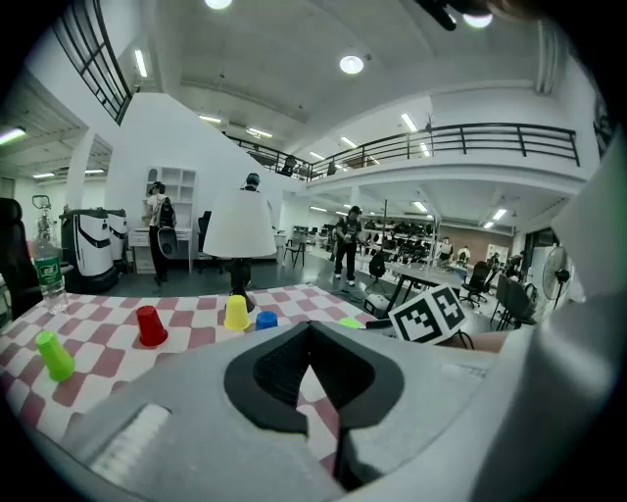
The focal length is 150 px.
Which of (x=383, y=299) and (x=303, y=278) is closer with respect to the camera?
(x=383, y=299)

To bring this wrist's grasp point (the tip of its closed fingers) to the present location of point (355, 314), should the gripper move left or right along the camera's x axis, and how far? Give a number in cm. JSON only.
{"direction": "right", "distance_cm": 15.8}

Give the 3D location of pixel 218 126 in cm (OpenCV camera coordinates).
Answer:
(-415.9, -565.9, 512.8)

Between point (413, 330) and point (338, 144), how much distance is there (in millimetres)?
8237

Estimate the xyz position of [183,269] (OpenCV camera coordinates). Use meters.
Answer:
(-2.415, 0.403, 2.372)

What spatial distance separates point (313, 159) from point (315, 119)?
3119 millimetres

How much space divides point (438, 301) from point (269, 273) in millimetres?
3100

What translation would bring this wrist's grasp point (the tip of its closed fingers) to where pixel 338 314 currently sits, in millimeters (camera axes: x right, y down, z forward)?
(96, 176, 378)

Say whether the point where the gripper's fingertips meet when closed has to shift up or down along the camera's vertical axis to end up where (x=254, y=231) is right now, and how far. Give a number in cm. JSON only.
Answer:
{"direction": "up", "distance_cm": 9.5}

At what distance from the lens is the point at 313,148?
23.140 feet

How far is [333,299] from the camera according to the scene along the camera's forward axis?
0.598m

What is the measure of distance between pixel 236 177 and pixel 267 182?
2.577ft

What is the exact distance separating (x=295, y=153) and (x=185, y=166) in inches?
233.11

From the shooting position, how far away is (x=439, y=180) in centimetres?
226.5

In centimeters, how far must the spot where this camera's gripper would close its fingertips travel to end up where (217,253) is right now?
31.0

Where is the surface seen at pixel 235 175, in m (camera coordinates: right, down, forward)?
(-1.589, -1.605, 2.870)

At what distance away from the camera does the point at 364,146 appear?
3644 millimetres

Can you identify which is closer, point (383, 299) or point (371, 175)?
point (383, 299)

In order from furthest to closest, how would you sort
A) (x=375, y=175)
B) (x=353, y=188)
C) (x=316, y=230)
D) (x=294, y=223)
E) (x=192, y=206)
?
(x=316, y=230)
(x=294, y=223)
(x=353, y=188)
(x=375, y=175)
(x=192, y=206)

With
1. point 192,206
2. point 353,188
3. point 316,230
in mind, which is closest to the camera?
point 192,206

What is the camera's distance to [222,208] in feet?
1.118

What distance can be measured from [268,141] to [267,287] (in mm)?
7921

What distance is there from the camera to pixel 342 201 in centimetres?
646.6

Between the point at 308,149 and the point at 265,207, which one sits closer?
the point at 265,207

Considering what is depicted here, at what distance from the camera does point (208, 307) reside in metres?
0.411

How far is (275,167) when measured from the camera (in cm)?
504.7

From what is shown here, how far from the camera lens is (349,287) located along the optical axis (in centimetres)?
282.9
